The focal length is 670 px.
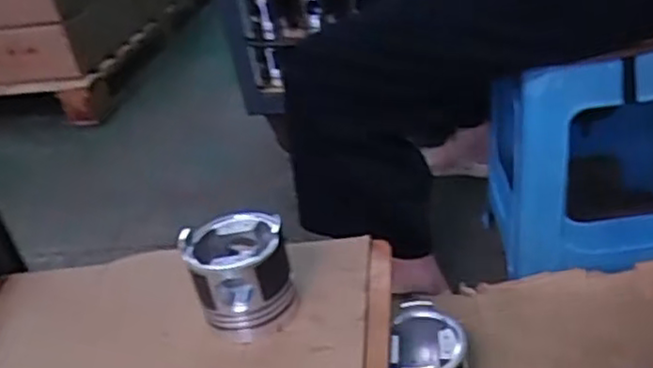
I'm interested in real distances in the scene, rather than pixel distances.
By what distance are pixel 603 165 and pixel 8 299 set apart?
1057mm

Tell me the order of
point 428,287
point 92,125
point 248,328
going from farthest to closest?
point 92,125 > point 428,287 > point 248,328

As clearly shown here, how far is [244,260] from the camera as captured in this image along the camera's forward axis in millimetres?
685

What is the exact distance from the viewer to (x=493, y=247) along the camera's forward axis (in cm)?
130.8

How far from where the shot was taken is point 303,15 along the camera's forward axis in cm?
144.2

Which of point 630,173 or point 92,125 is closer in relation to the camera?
point 630,173

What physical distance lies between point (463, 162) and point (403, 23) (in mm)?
605

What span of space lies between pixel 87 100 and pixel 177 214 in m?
0.588

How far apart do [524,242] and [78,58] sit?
4.432 ft

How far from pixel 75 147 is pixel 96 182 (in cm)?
16.7

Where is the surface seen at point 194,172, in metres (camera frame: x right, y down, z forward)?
(-0.278, -0.027, 1.516)

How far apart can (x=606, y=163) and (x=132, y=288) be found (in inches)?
37.44

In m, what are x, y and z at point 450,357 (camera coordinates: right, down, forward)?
(0.127, 0.175, 0.675)

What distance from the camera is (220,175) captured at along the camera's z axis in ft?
4.932

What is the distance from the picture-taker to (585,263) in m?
1.005

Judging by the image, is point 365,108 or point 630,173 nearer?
point 365,108

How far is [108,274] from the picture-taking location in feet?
2.796

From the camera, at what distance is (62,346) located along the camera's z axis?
0.760 meters

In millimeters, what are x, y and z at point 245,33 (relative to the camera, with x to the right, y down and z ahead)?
(-173, -334, 1511)

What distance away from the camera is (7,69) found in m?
1.894

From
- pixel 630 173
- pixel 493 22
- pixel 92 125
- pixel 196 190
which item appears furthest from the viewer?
pixel 92 125

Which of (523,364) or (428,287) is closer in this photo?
(523,364)

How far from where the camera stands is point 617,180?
53.54 inches
